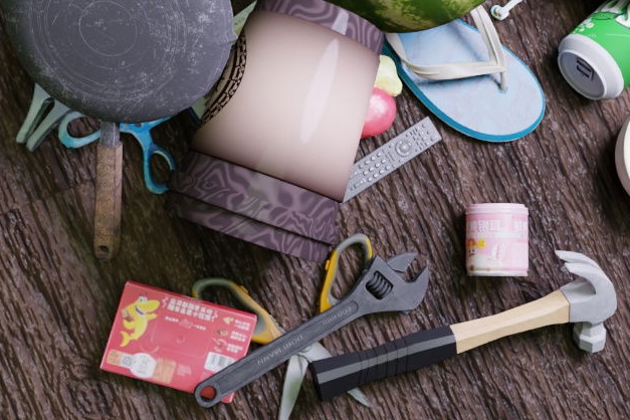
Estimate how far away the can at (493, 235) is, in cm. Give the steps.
Edge pixels: (496, 202), (496, 276)
Physical size: about 7.9 cm
Apparent size = 276 - 202 = 74 px
Focal length: about 920 px
Distance from the camera = focal length * physical size / apparent size = 920 * 7.9 / 74 = 98.2 cm
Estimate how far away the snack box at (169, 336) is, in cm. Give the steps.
Edge pixels: (113, 317), (247, 353)
Physical size: about 13.6 cm
Apparent size = sqrt((247 - 113)^2 + (353 - 317)^2) = 139 px
Distance from the camera = focal length * physical size / apparent size = 920 * 13.6 / 139 = 90.0 cm
